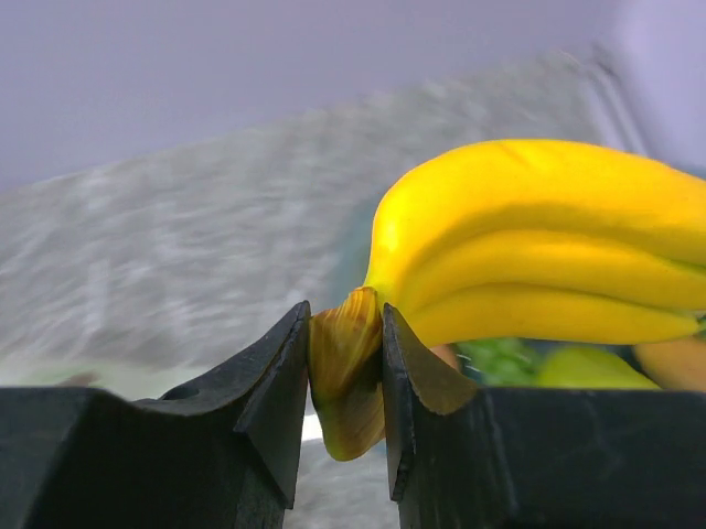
Tell me the distance from the viewpoint to the surface at (x=195, y=301). Answer: 20.0 inches
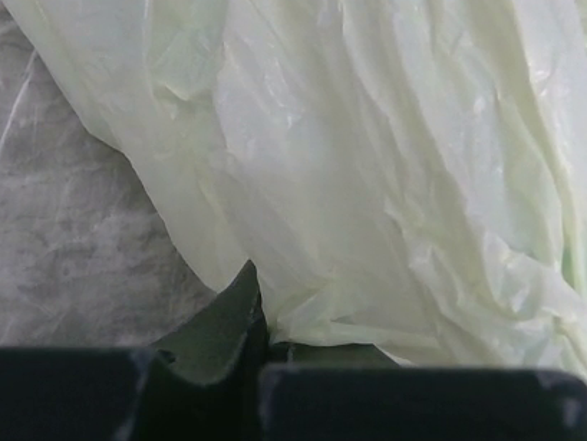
Tell me the distance from the viewpoint to the surface at (x=376, y=382). Answer: 1.4 inches
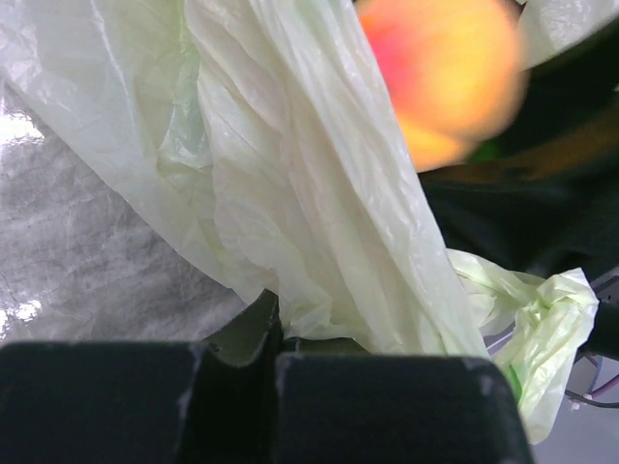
Tell me the distance from the viewpoint to the surface at (x=157, y=336). Answer: 7.8 inches
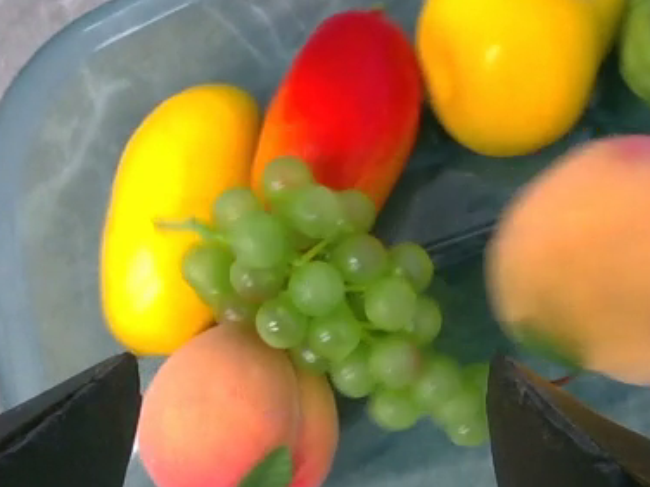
Tell me the distance from the viewpoint to the surface at (x=284, y=472). Answer: 9.2 inches
